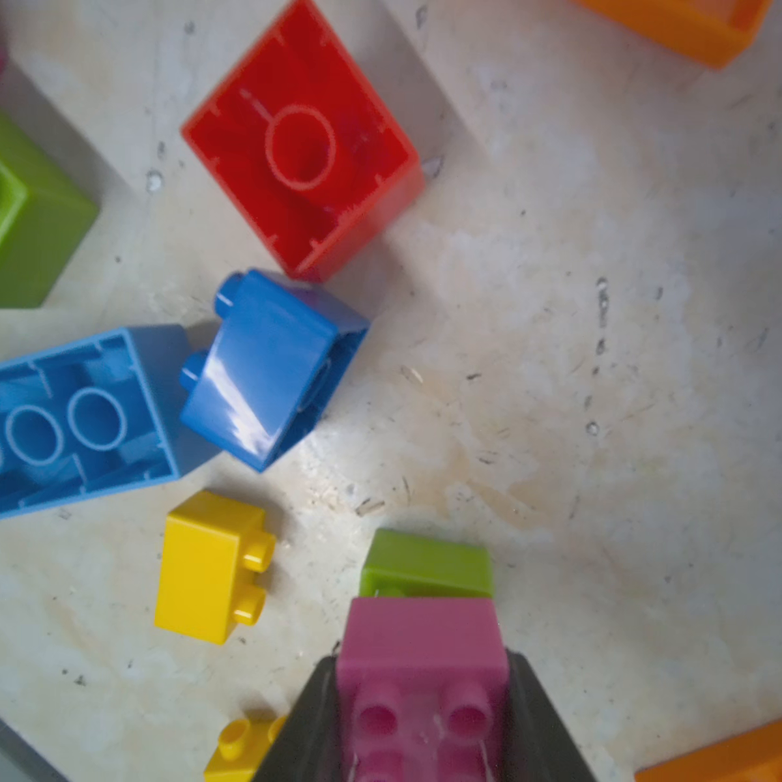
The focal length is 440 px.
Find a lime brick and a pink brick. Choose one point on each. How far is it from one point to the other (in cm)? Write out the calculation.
Lime brick: pixel (427, 565), depth: about 10.6 cm
Pink brick: pixel (420, 642), depth: about 7.8 cm
Difference in the image plane: about 0.4 cm
Depth difference = 10.6 - 7.8 = 2.8 cm
Total distance = sqrt(difference in the image plane^2 + depth difference^2) = sqrt(0.4^2 + 2.8^2) = 2.8 cm
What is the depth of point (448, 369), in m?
0.109
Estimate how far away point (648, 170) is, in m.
0.095
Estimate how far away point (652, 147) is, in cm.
9.4
